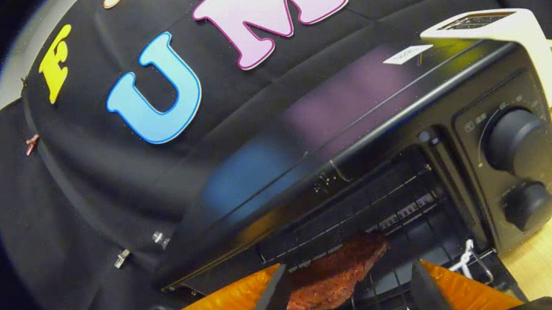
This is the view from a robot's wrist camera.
> I'd like the distance from the camera to the white toaster at (521, 35). In inches, please.
5.4 inches
> How far does the spot at (429, 7) lie from the point of view of this shot (inches)?
20.0 inches
> Which of the spot at (314, 190) and the spot at (434, 94) is the camera farther from?
the spot at (314, 190)
